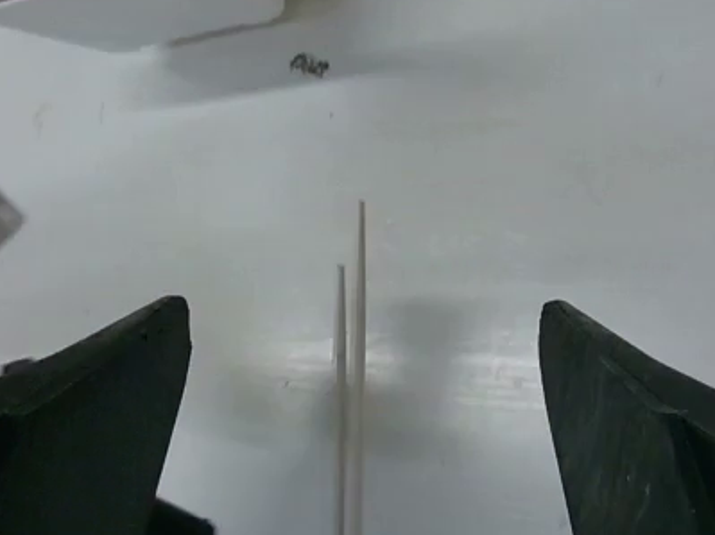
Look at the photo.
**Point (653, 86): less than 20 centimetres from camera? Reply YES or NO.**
NO

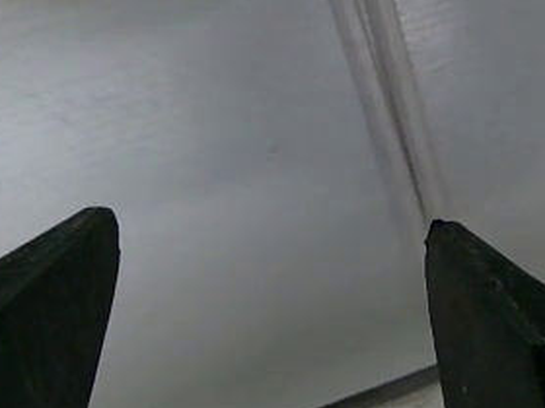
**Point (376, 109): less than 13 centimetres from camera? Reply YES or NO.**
NO

